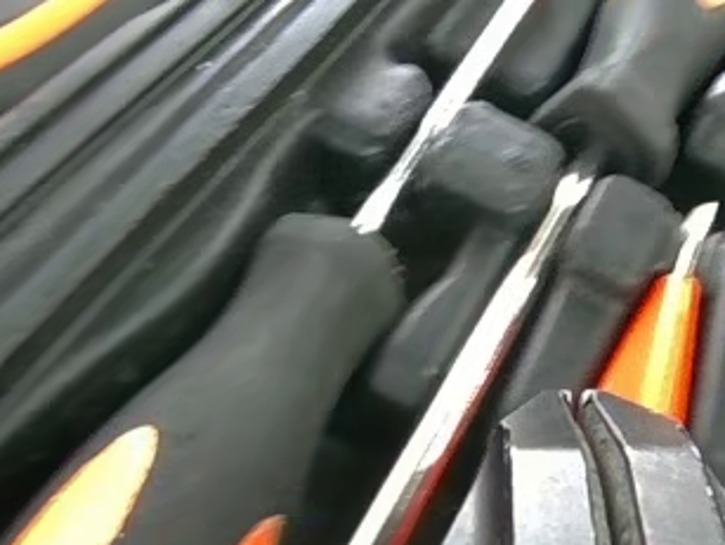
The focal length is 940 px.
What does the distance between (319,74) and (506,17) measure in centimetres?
4.4

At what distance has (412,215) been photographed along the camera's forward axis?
0.430ft

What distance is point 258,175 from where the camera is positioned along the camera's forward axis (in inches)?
4.87

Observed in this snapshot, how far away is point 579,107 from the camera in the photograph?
14.4 cm

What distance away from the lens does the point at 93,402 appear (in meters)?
0.10

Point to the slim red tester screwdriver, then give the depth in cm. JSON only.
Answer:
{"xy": [657, 347], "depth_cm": 11.7}

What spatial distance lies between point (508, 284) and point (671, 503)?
57 millimetres

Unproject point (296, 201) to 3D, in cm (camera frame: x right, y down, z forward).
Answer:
(-0.8, -0.9, 12.7)

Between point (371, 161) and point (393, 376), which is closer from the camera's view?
point (393, 376)

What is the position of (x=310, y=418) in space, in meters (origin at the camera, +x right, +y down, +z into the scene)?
(-0.006, 0.016, 0.102)

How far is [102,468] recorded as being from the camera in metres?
0.09

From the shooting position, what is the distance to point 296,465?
0.10 metres

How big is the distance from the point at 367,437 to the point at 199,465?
0.084ft

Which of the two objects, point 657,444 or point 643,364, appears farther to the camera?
point 643,364

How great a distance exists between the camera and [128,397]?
104mm

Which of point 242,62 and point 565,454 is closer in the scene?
point 565,454

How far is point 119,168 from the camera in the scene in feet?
0.37
